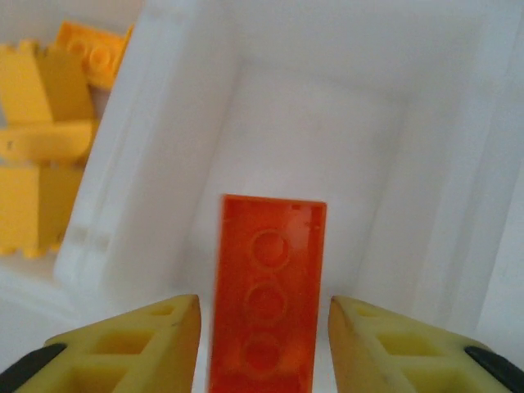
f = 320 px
[request] To drag the yellow lego located at column 44, row 89 toward the centre of the photo, which way should it be pulled, left or right?
[reply] Right
[request] Of the two upright gridlines in a rule-of-thirds overlay, which one, right or left, is more distant from the yellow brick located at column 64, row 142?
[reply] Right
